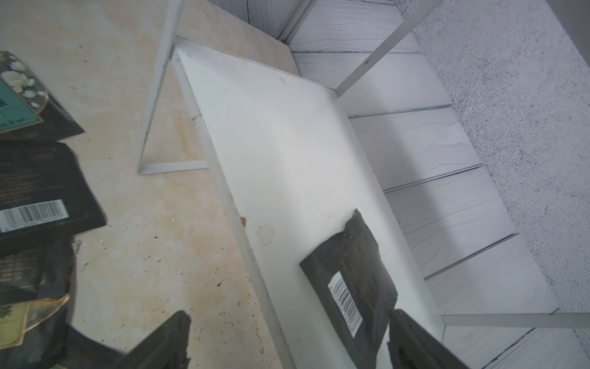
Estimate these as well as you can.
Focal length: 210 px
excess range of point (477, 38) relative to point (130, 276) - 161 millimeters
point (102, 255) z-depth - 190 millimeters
viewer distance to point (208, 56) - 137 millimeters
Distance (point (208, 56), point (409, 306)) - 243 millimeters
point (130, 276) ↔ point (477, 38) distance - 599 millimeters
farther from camera (point (409, 306) vs point (497, 213)) - Point (497, 213)
